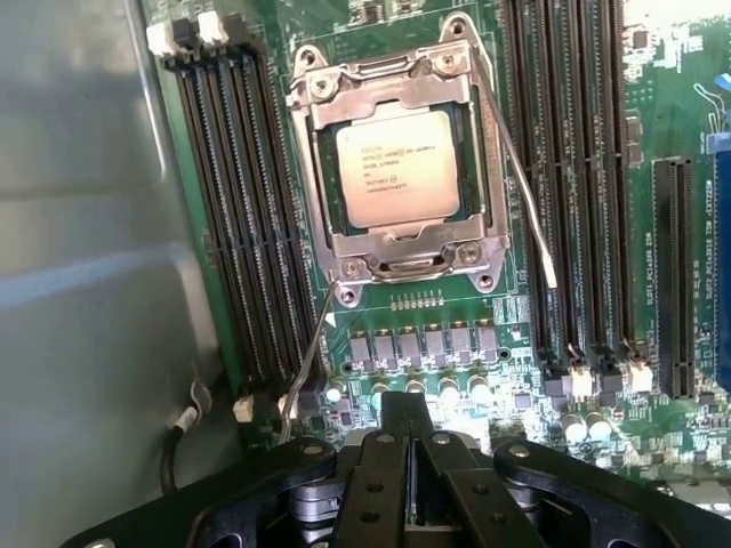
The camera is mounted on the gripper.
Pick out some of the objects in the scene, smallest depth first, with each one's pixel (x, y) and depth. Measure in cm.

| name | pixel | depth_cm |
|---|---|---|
| black RAM slot | [672, 178] | 15.3 |
| black PCIe slot | [578, 56] | 15.3 |
| blue PCIe slot | [723, 159] | 15.3 |
| black PCIe slot | [610, 87] | 15.4 |
| green motherboard | [609, 109] | 15.5 |
| metal CPU socket bracket | [457, 69] | 15.7 |
| black PCIe slot | [517, 71] | 15.7 |
| black PCIe slot | [554, 152] | 16.1 |
| black cable | [174, 435] | 17.1 |
| silver cylindrical capacitor | [599, 427] | 17.9 |
| silver cylindrical capacitor | [575, 430] | 17.9 |
| silver cylindrical capacitor | [479, 387] | 18.1 |
| silver cylindrical capacitor | [449, 391] | 18.4 |
| black PCIe slot | [222, 236] | 18.6 |
| silver cylindrical capacitor | [414, 386] | 19.0 |
| silver cylindrical capacitor | [378, 388] | 19.5 |

